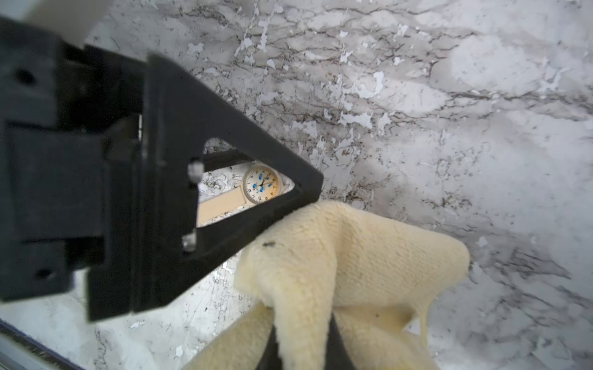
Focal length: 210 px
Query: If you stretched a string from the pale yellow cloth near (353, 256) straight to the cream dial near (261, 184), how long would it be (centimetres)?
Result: 9.7 centimetres.
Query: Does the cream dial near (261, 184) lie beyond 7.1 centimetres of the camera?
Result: Yes.
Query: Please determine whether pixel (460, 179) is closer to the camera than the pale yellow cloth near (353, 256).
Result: No.
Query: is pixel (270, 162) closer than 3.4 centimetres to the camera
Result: No.
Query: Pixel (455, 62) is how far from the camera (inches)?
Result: 6.4 inches.
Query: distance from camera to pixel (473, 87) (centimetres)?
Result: 16.1 centimetres.
